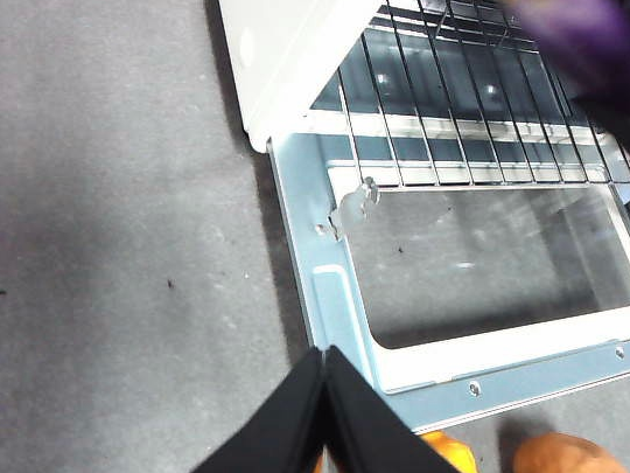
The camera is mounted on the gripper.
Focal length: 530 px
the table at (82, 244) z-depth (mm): 265
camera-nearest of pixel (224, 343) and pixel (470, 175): pixel (224, 343)
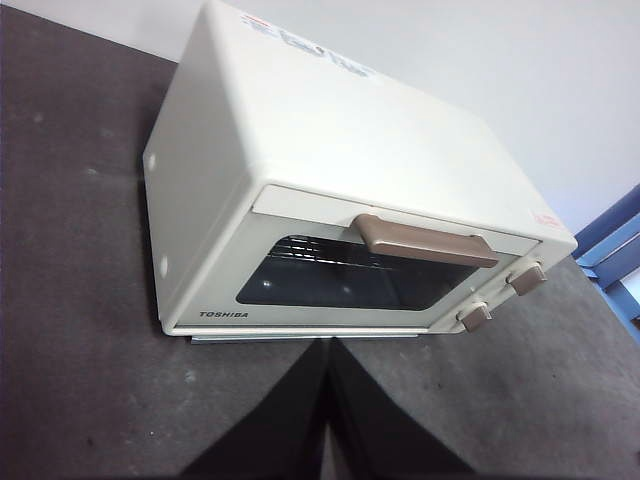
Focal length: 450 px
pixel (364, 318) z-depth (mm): 453
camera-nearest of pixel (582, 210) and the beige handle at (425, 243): beige handle at (425, 243)
